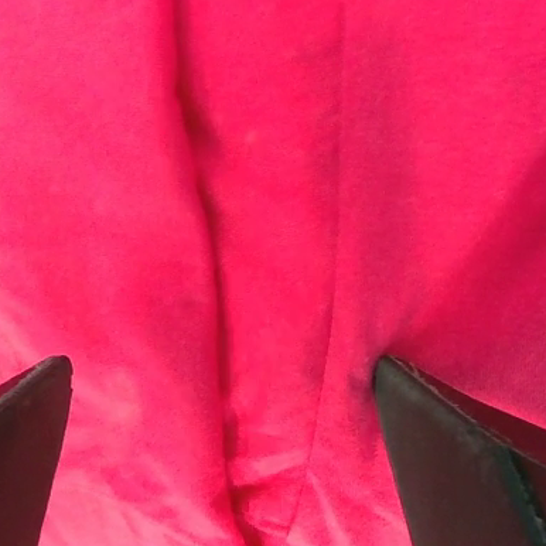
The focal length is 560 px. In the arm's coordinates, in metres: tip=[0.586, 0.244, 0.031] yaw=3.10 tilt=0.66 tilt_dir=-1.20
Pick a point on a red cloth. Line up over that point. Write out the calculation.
Red cloth: at (219, 180)
Spot straight below the gripper: (222, 369)
Offset right in the image ~ 0.000 m
Offset up in the image ~ 0.051 m
Image right, in the arm's axes = (cos(yaw), sin(yaw)) = (cos(3.10), sin(3.10)) = (-0.999, 0.042)
Image up, in the arm's axes = (-sin(yaw), cos(yaw)) = (-0.042, -0.999)
Move = offset right * image right + offset up * image up = 0.000 * (-0.999, 0.042) + 0.051 * (-0.042, -0.999) = (-0.002, -0.051) m
Target = tip + move = (0.586, 0.244) + (-0.002, -0.051) = (0.584, 0.193) m
Length of the move = sqrt((-0.002)**2 + (-0.051)**2) = 0.051 m
Lined up to begin with (within 0.02 m)? 0.051 >= 0.02, so no
